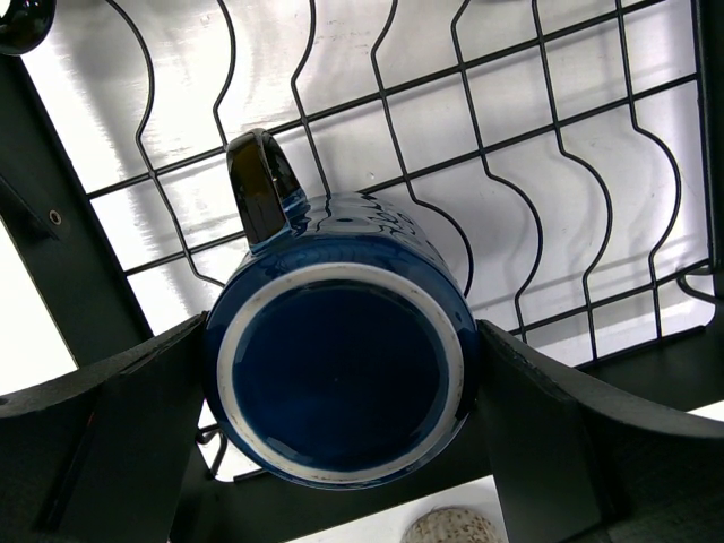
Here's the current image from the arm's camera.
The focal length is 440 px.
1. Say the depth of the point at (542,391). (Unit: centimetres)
about 8.8 cm
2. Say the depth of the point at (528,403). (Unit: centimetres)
about 9.6 cm
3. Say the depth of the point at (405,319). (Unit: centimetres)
about 11.9 cm
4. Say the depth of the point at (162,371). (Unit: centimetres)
about 10.8 cm
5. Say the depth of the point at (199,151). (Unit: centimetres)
about 21.0 cm
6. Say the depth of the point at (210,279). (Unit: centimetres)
about 22.5 cm
